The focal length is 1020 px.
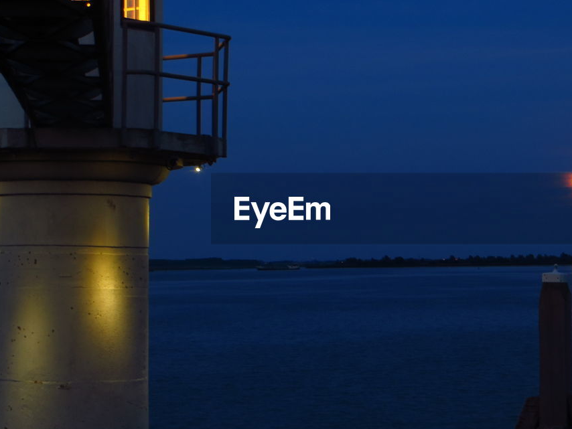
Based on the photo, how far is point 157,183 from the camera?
424 inches

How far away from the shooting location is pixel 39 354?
10095 mm

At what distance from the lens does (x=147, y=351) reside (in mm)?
10512

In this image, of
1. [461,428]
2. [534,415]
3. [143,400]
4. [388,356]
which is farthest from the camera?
[388,356]

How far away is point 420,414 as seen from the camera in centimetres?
3342

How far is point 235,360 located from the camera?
53260 millimetres

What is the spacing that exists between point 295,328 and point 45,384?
224 ft

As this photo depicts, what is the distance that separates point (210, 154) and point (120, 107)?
1.04 metres

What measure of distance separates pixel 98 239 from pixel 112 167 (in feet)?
2.39

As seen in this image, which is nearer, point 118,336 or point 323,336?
point 118,336

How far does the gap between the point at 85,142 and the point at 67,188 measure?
2.00 feet

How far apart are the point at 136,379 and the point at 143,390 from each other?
17 cm

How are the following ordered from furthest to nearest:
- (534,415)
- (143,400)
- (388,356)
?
(388,356), (143,400), (534,415)

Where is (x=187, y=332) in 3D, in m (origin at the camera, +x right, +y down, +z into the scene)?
(-7.09, 8.58, 74.28)

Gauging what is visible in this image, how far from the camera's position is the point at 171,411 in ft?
113

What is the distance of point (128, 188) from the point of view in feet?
34.3

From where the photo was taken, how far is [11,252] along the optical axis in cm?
1029

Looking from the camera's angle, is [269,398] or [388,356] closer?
[269,398]

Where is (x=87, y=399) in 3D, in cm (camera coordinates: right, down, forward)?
(-194, 181, 1011)

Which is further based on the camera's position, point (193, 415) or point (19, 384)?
point (193, 415)

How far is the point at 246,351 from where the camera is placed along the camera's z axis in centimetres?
5916

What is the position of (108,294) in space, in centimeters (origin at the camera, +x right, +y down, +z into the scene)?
(-176, 80, 1024)

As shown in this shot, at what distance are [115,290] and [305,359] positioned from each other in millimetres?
43592
